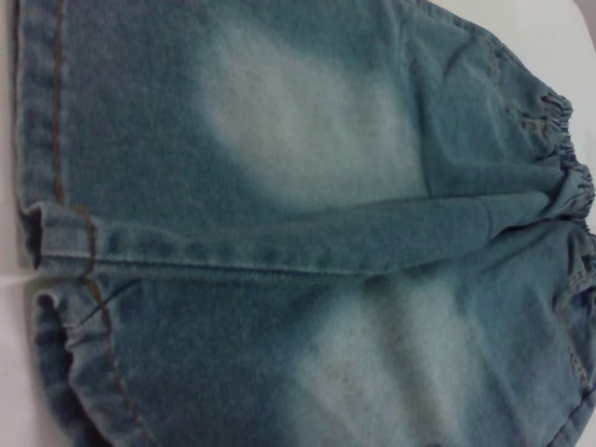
[INFO] the spot at (276,117) compared to the spot at (64,87), nearer: The spot at (64,87)
[INFO] the hems seen at (70,270) depth value: 19.0 centimetres
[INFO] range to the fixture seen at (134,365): Not found
[INFO] the spot at (563,209) depth: 46.3 centimetres
